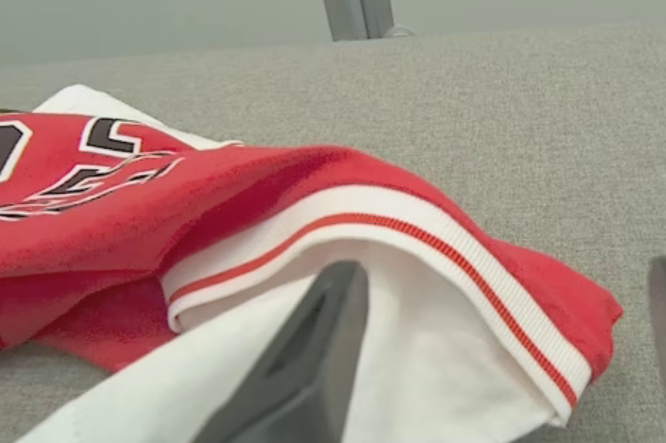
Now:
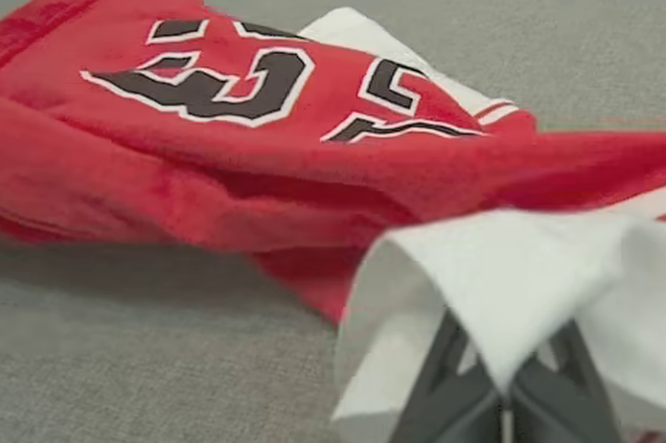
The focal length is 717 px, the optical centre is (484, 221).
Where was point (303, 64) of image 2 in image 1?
[20, 132]
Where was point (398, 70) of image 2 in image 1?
[117, 122]
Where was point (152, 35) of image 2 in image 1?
out of view
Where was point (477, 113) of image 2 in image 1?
[201, 153]
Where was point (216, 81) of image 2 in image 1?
out of view
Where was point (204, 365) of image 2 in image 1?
out of view
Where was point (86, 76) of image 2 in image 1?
out of view
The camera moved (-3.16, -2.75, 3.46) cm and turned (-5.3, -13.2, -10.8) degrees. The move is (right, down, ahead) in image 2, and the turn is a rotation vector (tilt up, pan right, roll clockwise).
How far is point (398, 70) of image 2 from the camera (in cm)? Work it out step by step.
Match in image 1: (117, 122)
Lens distortion: small
Without the rotation = (117, 122) rotated by (5.3, 13.2, 10.8) degrees = (329, 16)
Parallax in x = 329 − 398 = -69 px
Pixels from centre = 329 − 484 = -155 px
Depth = (focal length × move right − pixels from centre × move ahead) / parallax = (717 × (-3.16) − (-155) × 3.46) / (-69) = (-2265.72 − (-536.3)) / (-69) = -1729.42 / (-69) = 25.1 cm
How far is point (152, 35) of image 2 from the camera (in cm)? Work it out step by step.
Match in image 1: out of view, so can't triangulate
Estimated depth ≈ 27.2 cm
